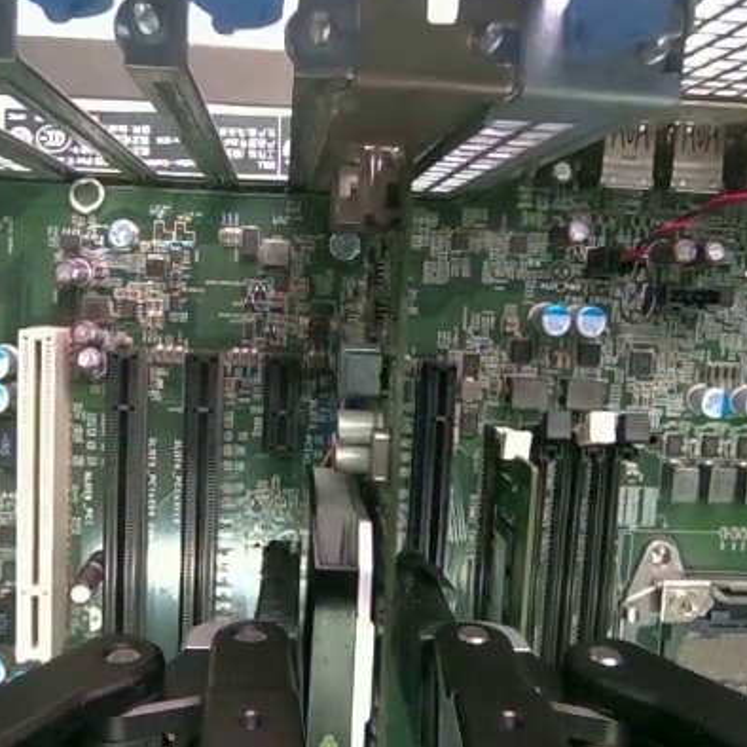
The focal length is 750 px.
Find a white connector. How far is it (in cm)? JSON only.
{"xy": [42, 414], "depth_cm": 18.8}
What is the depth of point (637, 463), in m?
0.21
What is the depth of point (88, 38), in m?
0.09
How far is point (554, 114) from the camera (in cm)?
10.0
